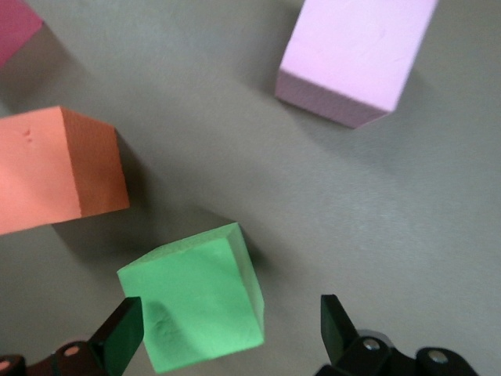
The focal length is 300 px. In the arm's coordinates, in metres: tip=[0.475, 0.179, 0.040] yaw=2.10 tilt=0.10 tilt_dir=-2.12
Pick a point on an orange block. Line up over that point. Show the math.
Orange block: at (61, 174)
Where the gripper would land: (232, 299)
Error right in the image ≈ -0.086 m
Error up in the image ≈ 0.069 m
Image right, in the arm's axes = (cos(yaw), sin(yaw)) = (cos(2.10), sin(2.10)) = (-0.505, 0.863)
Image up, in the arm's axes = (-sin(yaw), cos(yaw)) = (-0.863, -0.505)
Move = error right * image right + error up * image up = -0.086 * (-0.505, 0.863) + 0.069 * (-0.863, -0.505) = (-0.016, -0.109) m
Goal = tip + move = (0.475, 0.179) + (-0.016, -0.109) = (0.459, 0.070) m
Distance to move = sqrt((-0.016)^2 + (-0.109)^2) = 0.110 m
Lined up before the move (within 0.02 m)? 0.110 >= 0.02, so no
